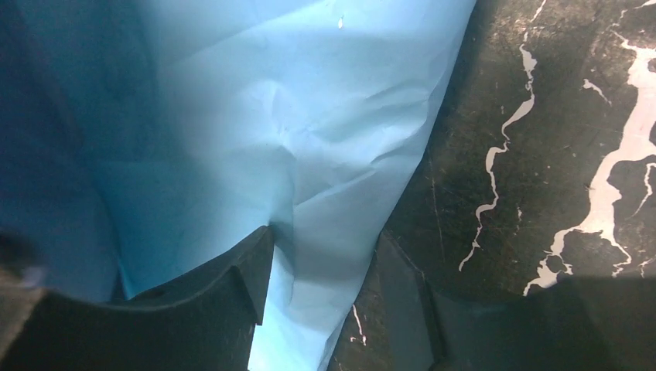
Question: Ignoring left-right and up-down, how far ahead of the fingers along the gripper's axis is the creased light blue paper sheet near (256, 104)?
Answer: 4.6 centimeters

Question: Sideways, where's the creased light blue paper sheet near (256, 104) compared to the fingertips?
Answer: left: 2.5 centimeters

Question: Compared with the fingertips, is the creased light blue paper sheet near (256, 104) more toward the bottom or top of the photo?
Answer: top

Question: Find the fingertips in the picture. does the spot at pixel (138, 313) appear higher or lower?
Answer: lower

